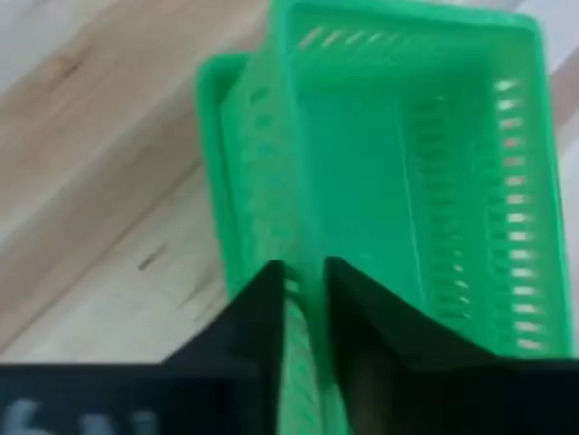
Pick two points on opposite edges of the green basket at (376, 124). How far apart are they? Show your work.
Actual span ≈ 13.5 cm
Opposite edges: (218, 220), (556, 180)
Span in the image = √((556 - 218)² + (220 - 180)²) = 340 px
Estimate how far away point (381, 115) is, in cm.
19.5
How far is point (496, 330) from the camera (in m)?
0.183
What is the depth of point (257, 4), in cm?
20.6
